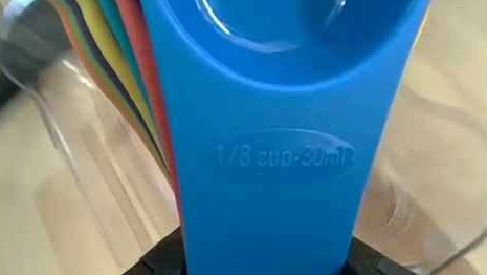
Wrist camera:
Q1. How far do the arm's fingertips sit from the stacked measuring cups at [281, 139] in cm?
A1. 5.4

